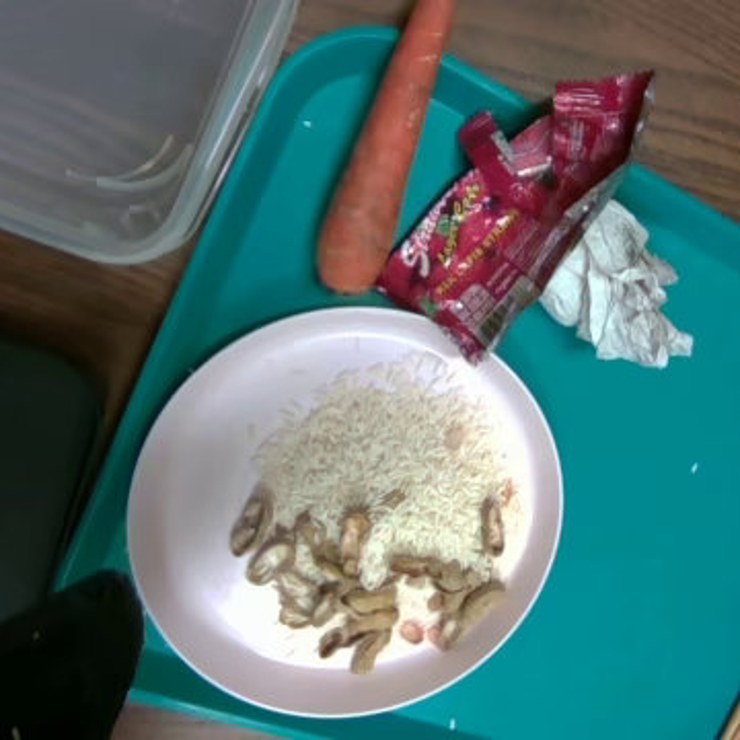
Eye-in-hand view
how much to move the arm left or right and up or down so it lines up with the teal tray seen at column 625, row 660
9.0 centimetres to the right and 22.6 centimetres down
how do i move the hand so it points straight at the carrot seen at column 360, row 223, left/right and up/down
3.8 centimetres to the left and 1.0 centimetres up
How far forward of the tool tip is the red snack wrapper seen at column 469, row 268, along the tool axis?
roughly 20.5 centimetres
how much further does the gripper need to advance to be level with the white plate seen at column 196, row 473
roughly 16.1 centimetres
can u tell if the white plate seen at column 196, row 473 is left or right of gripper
left
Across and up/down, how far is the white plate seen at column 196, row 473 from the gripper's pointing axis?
11.0 centimetres to the left and 8.9 centimetres down
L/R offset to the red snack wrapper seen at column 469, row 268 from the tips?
0.5 centimetres to the right
